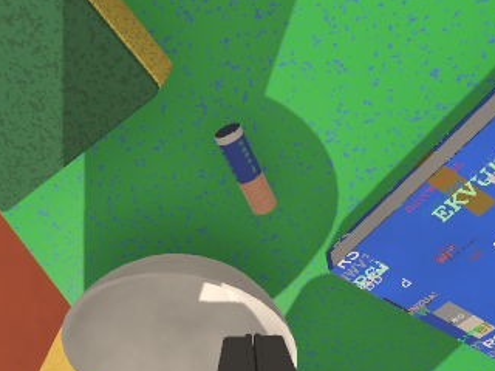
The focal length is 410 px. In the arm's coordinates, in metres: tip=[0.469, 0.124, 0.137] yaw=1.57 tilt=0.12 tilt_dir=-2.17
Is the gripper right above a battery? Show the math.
Battery: at (245, 169)
Spot straight below the gripper: (255, 164)
Gap right in the image ≈ -0.005 m
Gap up in the image ≈ -0.001 m
Image right, in the arm's axes = (cos(yaw), sin(yaw)) = (cos(1.57), sin(1.57)) = (0.001, 1.000)
Image up, in the arm's axes = (-sin(yaw), cos(yaw)) = (-1.000, 0.001)
Move = gap right × image right + gap up × image up = -0.005 × (0.001, 1.000) + (-0.001) × (-1.000, 0.001) = (0.001, -0.005) m
Goal = tip + move = (0.469, 0.124) + (0.001, -0.005) = (0.470, 0.119) m
Length of the move = √(0.001² + (-0.005)²) = 0.005 m
Lined up (within 0.02 m)? 0.005 < 0.02, so yes
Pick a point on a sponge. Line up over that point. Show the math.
Sponge: at (23, 68)
Spot straight below the gripper: (255, 164)
Gap right in the image ≈ -0.092 m
Gap up in the image ≈ 0.053 m
Image right, in the arm's axes = (cos(yaw), sin(yaw)) = (cos(1.57), sin(1.57)) = (0.001, 1.000)
Image up, in the arm's axes = (-sin(yaw), cos(yaw)) = (-1.000, 0.001)
Move = gap right × image right + gap up × image up = -0.092 × (0.001, 1.000) + 0.053 × (-1.000, 0.001) = (-0.053, -0.092) m
Goal = tip + move = (0.469, 0.124) + (-0.053, -0.092) = (0.416, 0.032) m
Length of the move = √((-0.053)² + (-0.092)²) = 0.106 m
Lined up already (within 0.02 m)? 0.106 ≥ 0.02, so no
